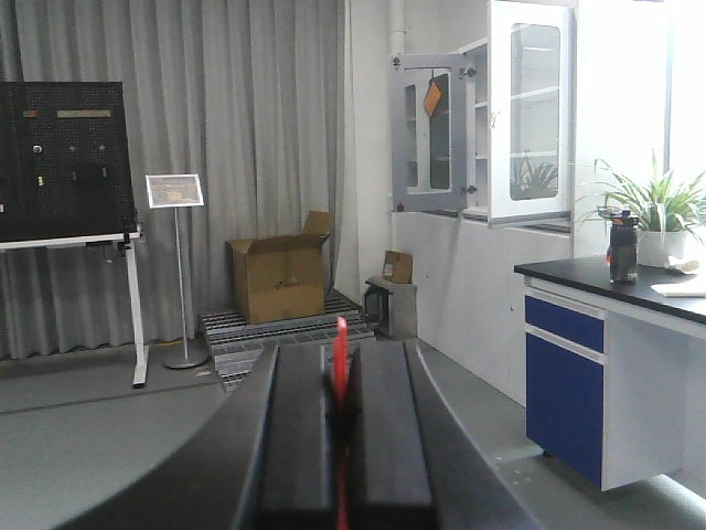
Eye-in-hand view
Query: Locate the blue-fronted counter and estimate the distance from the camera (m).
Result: [607, 364], 1.71 meters
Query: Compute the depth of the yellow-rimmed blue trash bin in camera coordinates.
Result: Not in frame
